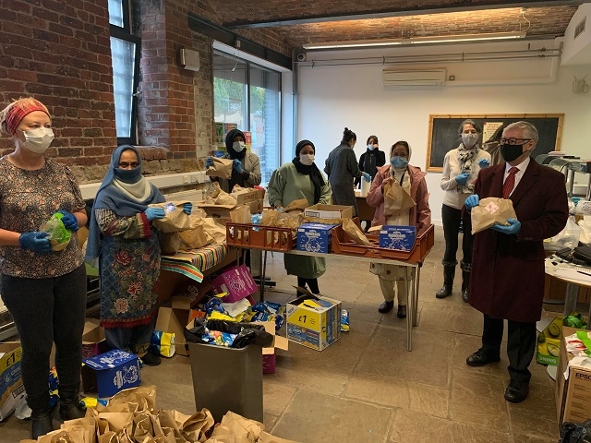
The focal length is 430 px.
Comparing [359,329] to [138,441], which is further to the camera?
[359,329]

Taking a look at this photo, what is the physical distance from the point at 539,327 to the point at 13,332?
355 cm

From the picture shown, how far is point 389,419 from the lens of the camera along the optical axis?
2279mm

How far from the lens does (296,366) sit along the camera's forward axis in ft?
9.20

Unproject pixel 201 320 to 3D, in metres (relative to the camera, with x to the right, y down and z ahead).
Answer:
(-0.48, 0.51, 2.21)

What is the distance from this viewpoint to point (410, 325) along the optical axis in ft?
9.63

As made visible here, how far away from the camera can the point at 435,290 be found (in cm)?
425

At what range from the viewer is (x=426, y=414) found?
232 centimetres

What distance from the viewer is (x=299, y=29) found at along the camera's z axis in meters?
6.90

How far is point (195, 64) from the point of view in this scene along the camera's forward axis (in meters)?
4.58

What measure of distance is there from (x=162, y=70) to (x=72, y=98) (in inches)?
50.4

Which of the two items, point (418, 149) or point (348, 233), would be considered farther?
point (418, 149)

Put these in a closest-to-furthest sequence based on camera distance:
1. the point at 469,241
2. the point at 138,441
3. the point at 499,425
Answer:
the point at 138,441, the point at 499,425, the point at 469,241

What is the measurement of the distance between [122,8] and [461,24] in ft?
15.1

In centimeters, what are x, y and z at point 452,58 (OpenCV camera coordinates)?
(250, -259, 689)

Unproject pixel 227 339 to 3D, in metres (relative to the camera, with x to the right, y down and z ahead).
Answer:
(-0.32, 0.56, 2.05)

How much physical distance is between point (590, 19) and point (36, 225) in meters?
5.83

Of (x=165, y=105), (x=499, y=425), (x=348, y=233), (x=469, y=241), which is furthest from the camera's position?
(x=165, y=105)

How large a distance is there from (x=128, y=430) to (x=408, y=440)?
4.26 feet

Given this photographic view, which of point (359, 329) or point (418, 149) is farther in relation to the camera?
point (418, 149)

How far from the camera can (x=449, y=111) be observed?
7.12 m

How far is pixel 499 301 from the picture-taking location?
2.41m

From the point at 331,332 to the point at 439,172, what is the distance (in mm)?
5063
